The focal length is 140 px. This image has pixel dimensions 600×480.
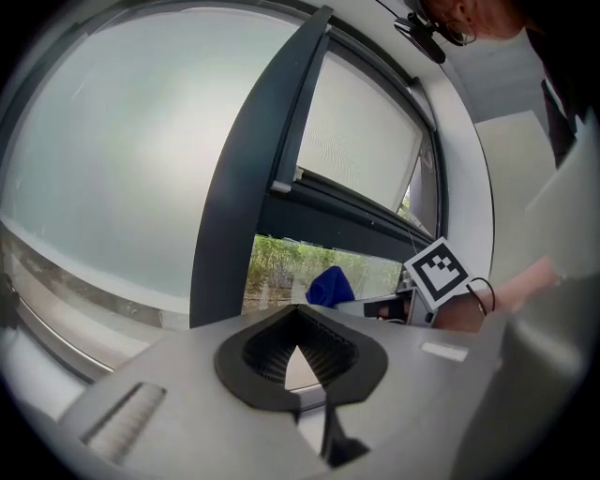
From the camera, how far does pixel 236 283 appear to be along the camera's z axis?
189mm

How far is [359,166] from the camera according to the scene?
0.597 metres

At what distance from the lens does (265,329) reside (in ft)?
0.238

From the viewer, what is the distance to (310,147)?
50.7cm

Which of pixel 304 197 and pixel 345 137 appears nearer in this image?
pixel 304 197

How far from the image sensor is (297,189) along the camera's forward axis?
0.241m

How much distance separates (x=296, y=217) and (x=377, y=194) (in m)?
0.625

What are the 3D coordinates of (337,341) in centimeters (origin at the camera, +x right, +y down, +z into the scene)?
(2.1, 5.6, 6.6)

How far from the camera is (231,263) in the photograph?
0.603ft

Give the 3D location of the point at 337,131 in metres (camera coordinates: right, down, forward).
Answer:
(0.173, -0.466, 0.515)

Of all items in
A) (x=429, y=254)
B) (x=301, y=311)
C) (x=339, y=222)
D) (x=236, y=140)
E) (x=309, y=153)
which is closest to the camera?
(x=301, y=311)

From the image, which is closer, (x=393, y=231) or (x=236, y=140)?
(x=236, y=140)

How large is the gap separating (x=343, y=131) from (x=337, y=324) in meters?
0.713

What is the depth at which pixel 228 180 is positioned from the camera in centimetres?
17.4

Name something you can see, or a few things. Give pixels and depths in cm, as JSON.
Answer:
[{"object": "cloth", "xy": [328, 287], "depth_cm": 20.8}]

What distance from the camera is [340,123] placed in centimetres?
50.6

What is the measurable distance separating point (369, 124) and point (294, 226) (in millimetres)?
716

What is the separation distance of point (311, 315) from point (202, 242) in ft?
0.536
